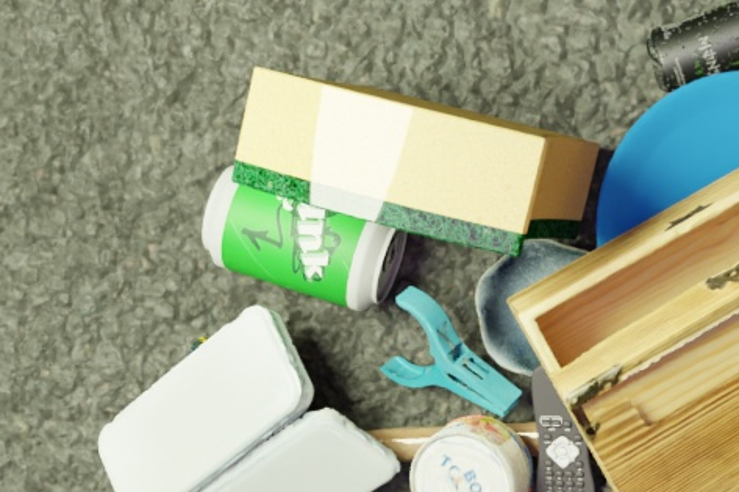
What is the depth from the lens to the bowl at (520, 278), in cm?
109.9
